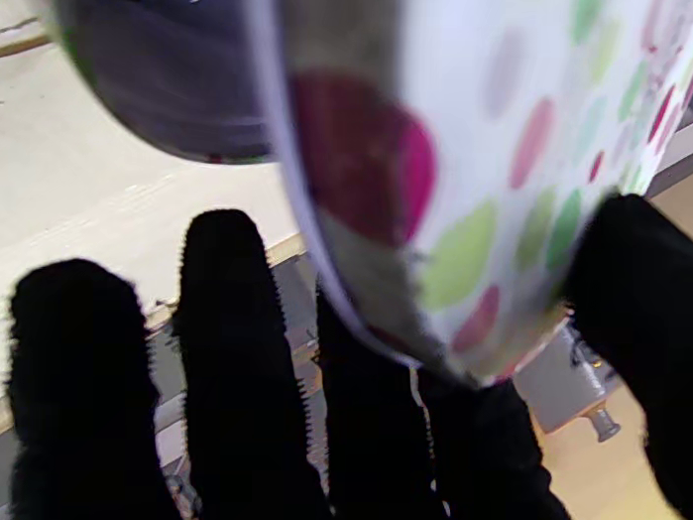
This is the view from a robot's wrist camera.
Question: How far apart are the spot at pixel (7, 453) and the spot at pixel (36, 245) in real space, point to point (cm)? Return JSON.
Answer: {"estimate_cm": 29.2}

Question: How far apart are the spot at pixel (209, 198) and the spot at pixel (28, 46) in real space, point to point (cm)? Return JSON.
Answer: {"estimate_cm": 16.4}

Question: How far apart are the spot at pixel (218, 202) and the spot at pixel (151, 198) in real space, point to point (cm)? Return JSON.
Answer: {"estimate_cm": 5.4}

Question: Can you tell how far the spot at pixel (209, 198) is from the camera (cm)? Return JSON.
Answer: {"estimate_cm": 32.4}

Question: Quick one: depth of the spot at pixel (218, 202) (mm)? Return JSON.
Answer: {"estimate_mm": 334}

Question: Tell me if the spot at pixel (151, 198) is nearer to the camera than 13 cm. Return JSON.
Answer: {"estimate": false}

